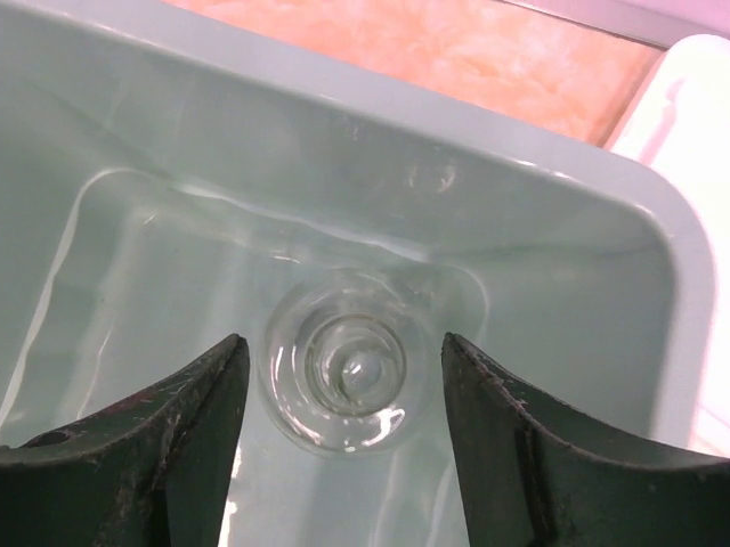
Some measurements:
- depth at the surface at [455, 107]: 12 cm
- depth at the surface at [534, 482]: 8 cm
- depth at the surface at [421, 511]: 23 cm
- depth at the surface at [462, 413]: 12 cm
